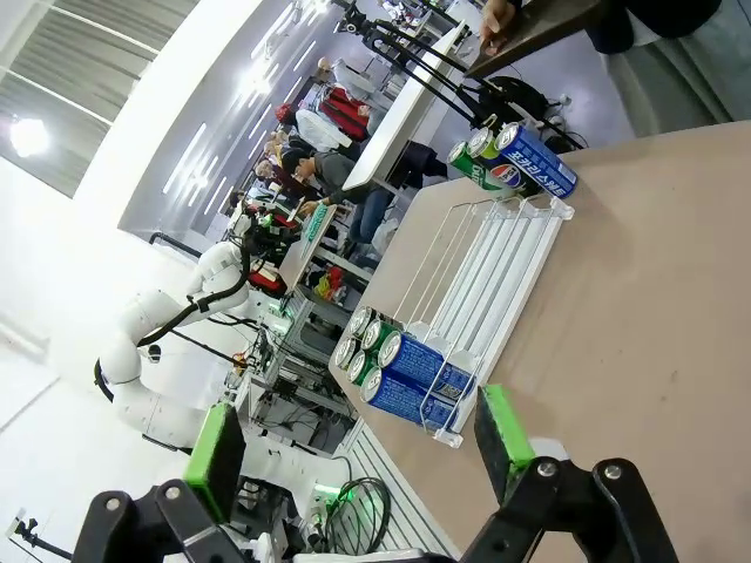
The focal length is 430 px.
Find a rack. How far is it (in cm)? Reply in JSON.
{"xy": [471, 302], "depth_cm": 69.7}
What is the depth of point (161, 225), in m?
4.567
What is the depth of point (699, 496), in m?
0.244
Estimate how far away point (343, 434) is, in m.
3.018
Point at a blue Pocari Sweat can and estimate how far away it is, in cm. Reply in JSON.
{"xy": [387, 393], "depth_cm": 53.7}
